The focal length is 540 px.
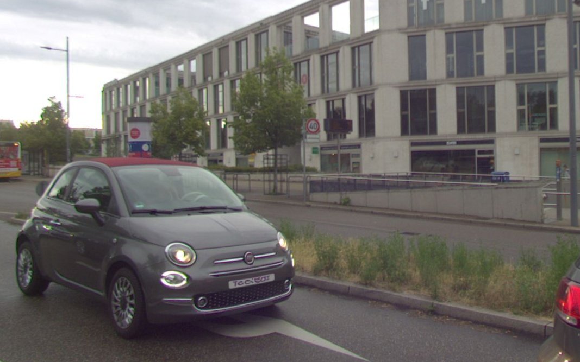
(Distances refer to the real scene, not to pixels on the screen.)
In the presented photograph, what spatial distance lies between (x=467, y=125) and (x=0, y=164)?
35169 mm

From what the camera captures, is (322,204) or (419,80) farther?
(419,80)

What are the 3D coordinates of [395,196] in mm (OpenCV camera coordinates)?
(3580, 522, 18081)

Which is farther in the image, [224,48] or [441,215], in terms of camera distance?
[224,48]

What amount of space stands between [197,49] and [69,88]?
28.2 m

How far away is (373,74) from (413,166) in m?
7.63

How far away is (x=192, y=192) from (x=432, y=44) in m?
35.4

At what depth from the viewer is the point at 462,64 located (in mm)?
45256

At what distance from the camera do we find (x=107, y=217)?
515cm

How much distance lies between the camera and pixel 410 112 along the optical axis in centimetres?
3945

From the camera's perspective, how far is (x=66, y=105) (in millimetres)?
41807

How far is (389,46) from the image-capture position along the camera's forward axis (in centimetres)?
3947

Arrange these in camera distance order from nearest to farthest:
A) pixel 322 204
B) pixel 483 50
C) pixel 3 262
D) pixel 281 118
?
1. pixel 3 262
2. pixel 322 204
3. pixel 281 118
4. pixel 483 50

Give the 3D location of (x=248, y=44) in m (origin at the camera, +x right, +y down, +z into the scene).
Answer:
(-4.15, -13.78, 56.68)

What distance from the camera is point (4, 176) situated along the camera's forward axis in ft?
146

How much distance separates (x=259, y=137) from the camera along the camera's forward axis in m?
24.6

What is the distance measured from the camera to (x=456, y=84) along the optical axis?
37.4 metres

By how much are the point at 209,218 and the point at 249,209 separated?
75cm

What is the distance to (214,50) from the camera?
6347 cm

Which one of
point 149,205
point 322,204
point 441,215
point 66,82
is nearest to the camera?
point 149,205

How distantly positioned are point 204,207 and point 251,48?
52.8 metres

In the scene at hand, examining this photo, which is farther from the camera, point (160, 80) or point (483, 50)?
point (160, 80)

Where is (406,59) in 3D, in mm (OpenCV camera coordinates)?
(8624, -8740, 39114)
